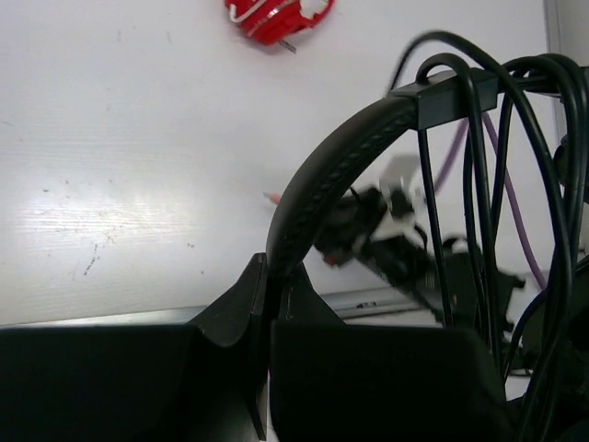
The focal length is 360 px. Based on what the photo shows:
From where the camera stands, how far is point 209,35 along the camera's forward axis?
52.1cm

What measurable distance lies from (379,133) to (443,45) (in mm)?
664

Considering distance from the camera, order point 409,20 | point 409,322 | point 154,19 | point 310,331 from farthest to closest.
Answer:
point 409,20 > point 409,322 > point 154,19 > point 310,331

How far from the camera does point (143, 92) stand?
19.29 inches

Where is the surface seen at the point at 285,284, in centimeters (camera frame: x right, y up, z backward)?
(-0.3, -1.8, -11.0)

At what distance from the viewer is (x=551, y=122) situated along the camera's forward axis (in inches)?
27.81

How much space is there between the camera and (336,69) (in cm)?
57.7

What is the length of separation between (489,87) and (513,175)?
664 millimetres

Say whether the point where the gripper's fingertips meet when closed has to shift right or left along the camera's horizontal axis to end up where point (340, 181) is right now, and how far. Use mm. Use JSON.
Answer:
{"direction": "right", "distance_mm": 19}

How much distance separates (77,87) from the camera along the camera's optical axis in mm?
467

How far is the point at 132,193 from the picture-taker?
1.569 ft

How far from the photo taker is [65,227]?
0.453 meters

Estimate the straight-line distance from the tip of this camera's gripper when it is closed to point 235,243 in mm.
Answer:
373

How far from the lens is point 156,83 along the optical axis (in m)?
0.496

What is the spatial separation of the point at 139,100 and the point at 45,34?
0.136 meters

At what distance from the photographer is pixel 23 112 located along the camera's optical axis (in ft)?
1.466

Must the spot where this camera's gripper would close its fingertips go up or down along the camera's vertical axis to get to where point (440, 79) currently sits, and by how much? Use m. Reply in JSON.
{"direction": "up", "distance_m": 0.061}

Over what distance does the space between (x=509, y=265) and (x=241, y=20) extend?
60.4 centimetres

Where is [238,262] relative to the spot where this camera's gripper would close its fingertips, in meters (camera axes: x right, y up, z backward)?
(-0.073, -0.038, -0.364)

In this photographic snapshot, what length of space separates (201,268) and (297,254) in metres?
0.413

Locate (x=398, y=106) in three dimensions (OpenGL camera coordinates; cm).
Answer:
(2.9, 3.3, -10.2)

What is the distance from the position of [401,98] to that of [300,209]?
0.043 metres

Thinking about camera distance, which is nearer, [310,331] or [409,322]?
[310,331]

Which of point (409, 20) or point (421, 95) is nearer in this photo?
point (421, 95)

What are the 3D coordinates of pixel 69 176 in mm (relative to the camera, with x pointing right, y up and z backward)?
(-288, 61, -458)

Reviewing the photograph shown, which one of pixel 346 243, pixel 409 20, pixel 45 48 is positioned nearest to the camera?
pixel 346 243
